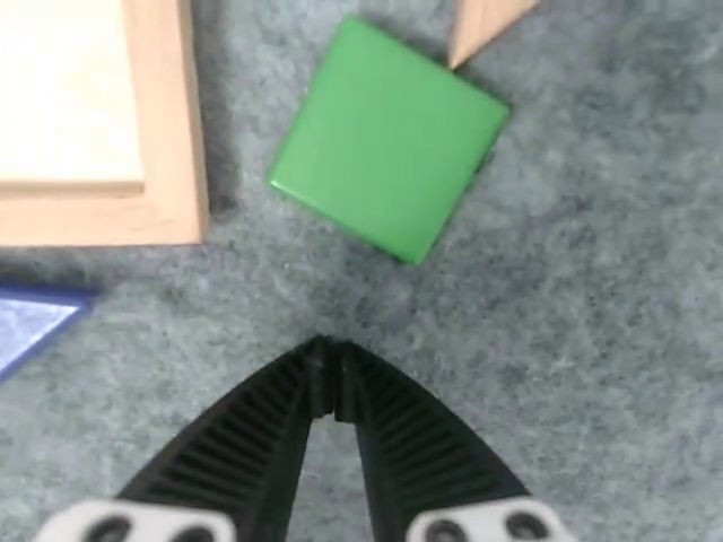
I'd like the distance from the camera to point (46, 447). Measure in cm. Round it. 12 cm.
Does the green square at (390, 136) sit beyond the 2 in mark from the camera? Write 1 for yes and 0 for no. 1
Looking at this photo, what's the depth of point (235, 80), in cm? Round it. 10 cm.
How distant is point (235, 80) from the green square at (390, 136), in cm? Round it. 3 cm.
